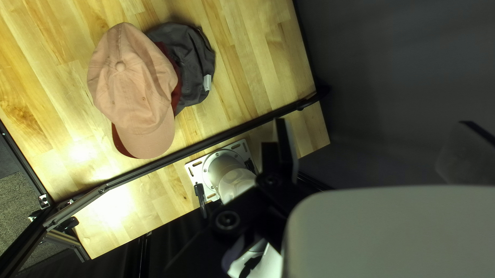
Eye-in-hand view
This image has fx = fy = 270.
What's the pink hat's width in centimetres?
16.7
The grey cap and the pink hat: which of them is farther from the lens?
grey cap
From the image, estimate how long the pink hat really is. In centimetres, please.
24.5
